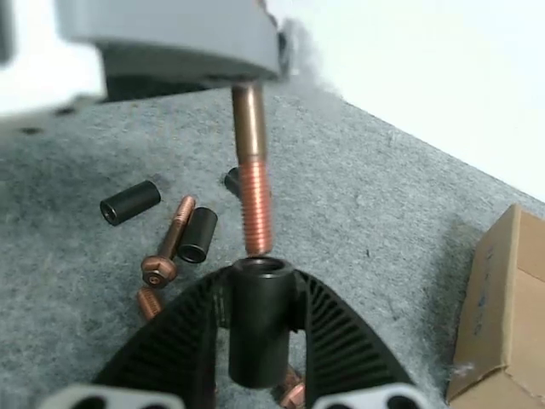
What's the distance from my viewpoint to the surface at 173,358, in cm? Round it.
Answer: Approximately 8 centimetres
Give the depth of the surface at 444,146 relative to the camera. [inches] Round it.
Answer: Approximately 17 inches
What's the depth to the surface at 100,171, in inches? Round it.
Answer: Approximately 11 inches
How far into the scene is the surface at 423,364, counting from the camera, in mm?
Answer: Approximately 229 millimetres
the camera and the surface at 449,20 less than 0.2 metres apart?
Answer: Nope
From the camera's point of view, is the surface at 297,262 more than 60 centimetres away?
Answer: Nope
